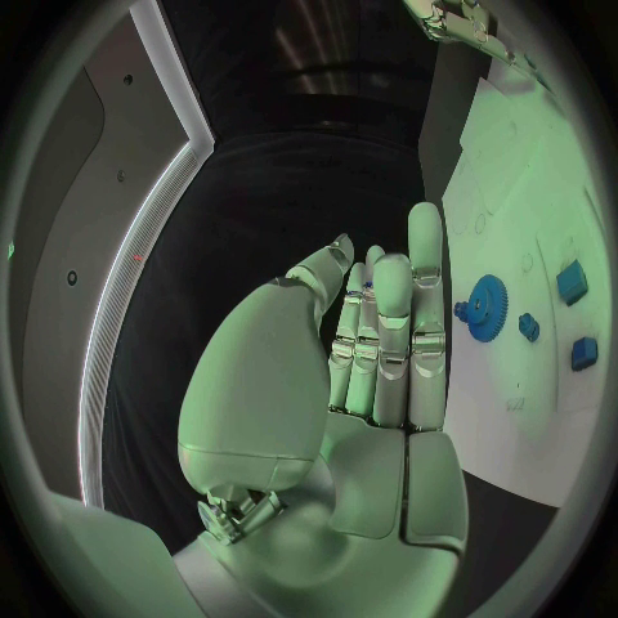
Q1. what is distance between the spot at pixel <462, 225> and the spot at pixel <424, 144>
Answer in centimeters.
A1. 35.2 centimeters.

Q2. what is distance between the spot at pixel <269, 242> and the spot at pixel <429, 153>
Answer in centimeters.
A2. 66.6 centimeters.

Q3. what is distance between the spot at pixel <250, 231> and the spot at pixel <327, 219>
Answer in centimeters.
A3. 37.6 centimeters.

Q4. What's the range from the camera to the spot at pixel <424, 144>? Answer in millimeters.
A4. 375 millimeters.

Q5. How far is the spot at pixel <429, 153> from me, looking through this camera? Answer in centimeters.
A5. 34.1 centimeters.

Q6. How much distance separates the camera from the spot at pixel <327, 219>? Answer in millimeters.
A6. 742 millimeters.

